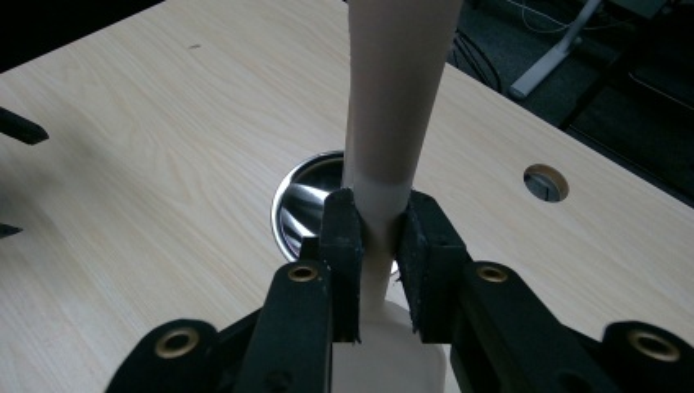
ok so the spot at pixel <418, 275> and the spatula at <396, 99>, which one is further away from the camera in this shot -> the spot at pixel <418, 275>
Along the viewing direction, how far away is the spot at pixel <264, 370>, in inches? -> 2.0 inches
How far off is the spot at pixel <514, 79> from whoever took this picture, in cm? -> 149.5 centimetres
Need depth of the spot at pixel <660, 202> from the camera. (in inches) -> 15.5 inches
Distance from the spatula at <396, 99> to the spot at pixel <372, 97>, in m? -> 0.004 metres
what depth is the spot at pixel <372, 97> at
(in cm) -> 6.2 centimetres
